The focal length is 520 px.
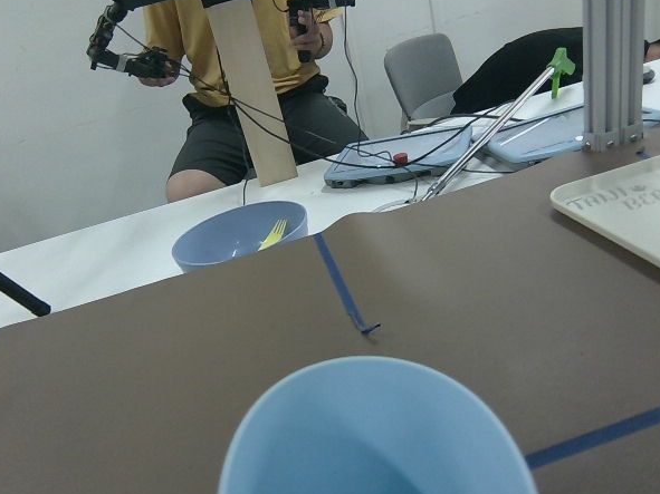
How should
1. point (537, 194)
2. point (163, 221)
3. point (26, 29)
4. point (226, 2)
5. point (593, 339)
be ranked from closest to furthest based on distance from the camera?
point (593, 339) → point (537, 194) → point (226, 2) → point (163, 221) → point (26, 29)

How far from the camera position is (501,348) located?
38.3cm

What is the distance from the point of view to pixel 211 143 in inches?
54.65

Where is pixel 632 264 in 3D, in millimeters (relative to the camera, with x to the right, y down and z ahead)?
(255, 15, 436)

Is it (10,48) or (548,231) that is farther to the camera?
(10,48)

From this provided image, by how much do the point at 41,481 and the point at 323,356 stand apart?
0.738 ft

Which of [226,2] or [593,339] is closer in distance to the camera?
[593,339]

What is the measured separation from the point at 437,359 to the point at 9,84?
2345 mm

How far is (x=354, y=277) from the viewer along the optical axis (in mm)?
529

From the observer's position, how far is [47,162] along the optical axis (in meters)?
2.273

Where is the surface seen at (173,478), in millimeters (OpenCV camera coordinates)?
(-105, 156, 346)

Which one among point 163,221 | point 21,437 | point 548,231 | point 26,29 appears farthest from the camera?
point 26,29

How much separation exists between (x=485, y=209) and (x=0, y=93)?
7.347ft

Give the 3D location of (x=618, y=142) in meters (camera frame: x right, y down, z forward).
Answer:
(0.358, -0.130, 0.645)

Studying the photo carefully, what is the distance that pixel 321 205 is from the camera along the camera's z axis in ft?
3.296

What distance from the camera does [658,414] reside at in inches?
11.80

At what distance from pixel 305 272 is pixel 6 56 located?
213.4 cm

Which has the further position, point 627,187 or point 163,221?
point 163,221

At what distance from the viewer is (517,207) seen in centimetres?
57.9

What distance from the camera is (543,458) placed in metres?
0.293

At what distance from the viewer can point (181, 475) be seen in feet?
1.138

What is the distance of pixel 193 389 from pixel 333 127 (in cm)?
108.0

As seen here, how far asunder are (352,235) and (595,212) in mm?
260
